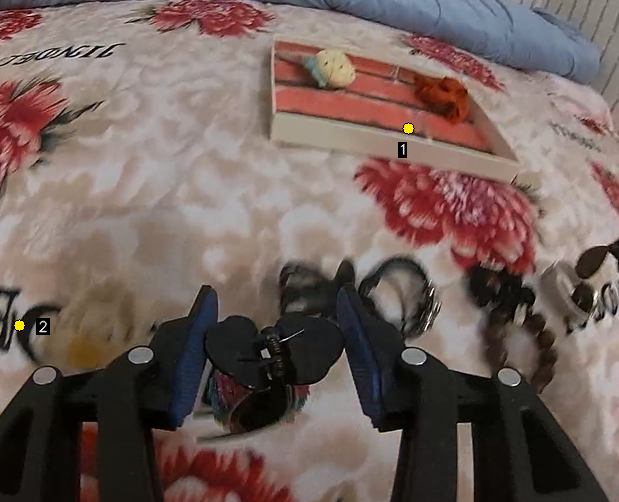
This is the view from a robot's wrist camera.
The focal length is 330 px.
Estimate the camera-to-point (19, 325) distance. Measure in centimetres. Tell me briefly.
From the lens, point (19, 325) is about 15.2 cm away.
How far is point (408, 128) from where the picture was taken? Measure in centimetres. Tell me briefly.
In camera coordinates, point (408, 128) has a depth of 39.8 cm.
